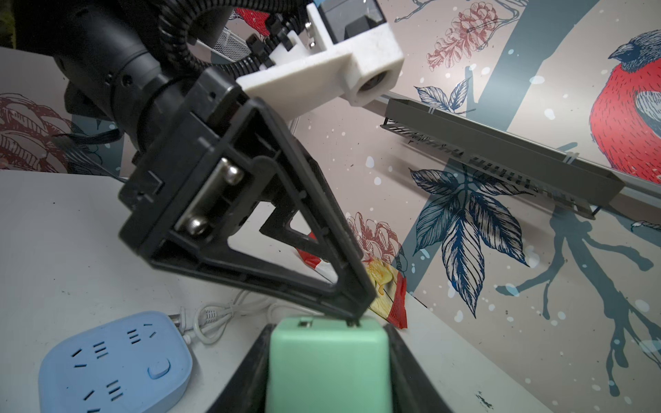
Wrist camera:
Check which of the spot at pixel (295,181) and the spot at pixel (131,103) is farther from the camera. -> The spot at pixel (131,103).
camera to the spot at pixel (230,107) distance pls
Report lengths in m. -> Approximately 0.09 m.
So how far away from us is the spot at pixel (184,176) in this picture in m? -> Approximately 0.08 m.
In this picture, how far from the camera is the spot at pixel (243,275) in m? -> Approximately 0.09 m.
